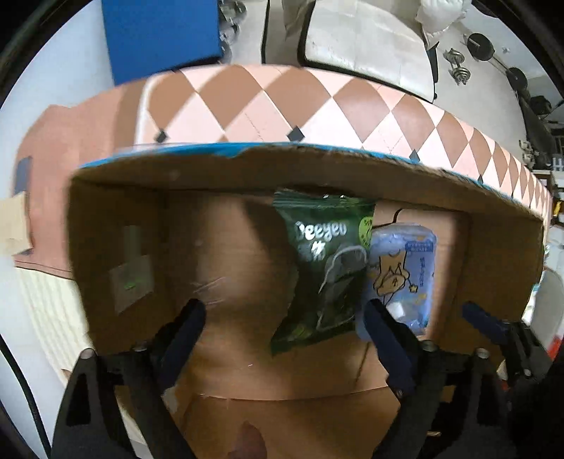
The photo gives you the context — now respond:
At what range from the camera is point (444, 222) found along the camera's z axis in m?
0.18

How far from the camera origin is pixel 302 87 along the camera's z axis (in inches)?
5.96

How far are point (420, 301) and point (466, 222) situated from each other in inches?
4.76

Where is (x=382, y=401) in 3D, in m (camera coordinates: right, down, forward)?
(0.125, 0.204, 0.193)

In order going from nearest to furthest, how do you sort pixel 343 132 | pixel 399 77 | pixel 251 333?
pixel 343 132 < pixel 251 333 < pixel 399 77

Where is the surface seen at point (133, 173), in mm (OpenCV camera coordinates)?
(-67, -29, 77)

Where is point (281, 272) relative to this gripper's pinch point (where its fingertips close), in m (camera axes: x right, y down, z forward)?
(-0.001, -0.008, 0.046)

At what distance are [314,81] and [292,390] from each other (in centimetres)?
31.9

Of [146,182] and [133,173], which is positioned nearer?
[133,173]

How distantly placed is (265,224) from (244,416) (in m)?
0.21

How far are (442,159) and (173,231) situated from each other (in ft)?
0.89

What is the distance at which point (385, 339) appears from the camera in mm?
83

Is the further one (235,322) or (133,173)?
(235,322)

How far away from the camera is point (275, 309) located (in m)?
0.18

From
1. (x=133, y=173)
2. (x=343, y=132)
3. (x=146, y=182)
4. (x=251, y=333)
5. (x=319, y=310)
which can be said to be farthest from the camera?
(x=251, y=333)

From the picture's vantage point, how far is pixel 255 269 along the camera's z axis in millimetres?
175

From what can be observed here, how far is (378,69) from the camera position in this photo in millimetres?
424

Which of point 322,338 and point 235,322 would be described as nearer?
point 322,338

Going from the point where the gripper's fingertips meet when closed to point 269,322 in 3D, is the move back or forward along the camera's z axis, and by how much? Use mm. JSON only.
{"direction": "forward", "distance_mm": 55}

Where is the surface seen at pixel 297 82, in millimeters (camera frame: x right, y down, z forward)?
(13, -135, 150)

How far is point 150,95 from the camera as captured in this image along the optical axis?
14.1 centimetres

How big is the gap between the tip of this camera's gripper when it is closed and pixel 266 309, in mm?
60

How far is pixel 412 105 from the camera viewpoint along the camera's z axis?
0.519 feet

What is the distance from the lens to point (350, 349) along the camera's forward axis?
20.0cm

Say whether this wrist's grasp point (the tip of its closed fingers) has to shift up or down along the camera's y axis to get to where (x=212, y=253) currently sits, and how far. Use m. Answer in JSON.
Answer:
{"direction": "up", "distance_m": 0.023}

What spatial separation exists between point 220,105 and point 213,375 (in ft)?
0.88

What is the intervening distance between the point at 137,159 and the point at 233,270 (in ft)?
0.42
